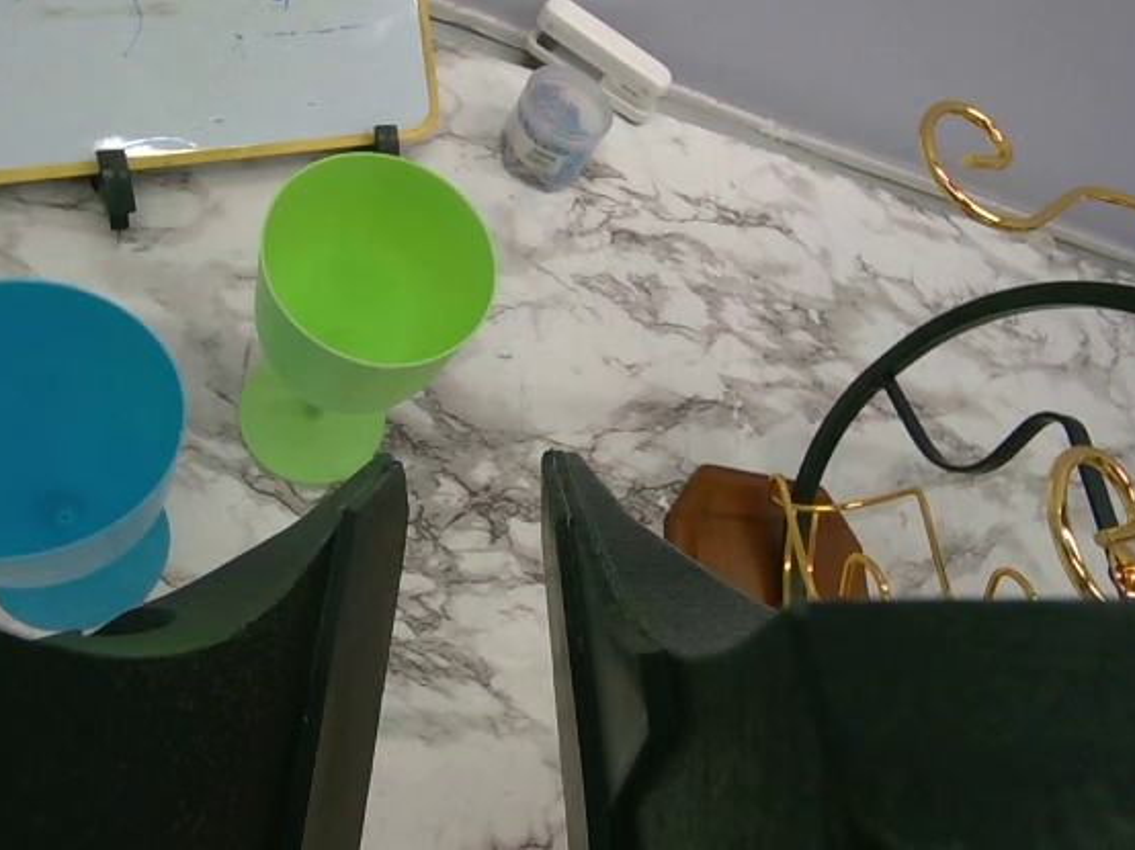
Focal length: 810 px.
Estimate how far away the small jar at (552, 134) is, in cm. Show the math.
Actual size ≈ 7.6 cm
Edge pixels: (528, 183), (583, 74)
Apparent size = sqrt((583 - 528)^2 + (183 - 74)^2) = 122 px
Distance from the camera = focal length * actual size / apparent size = 810 * 7.6 / 122 = 50.5 cm
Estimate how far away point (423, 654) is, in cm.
38.8
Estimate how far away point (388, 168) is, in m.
0.292
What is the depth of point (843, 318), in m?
0.588
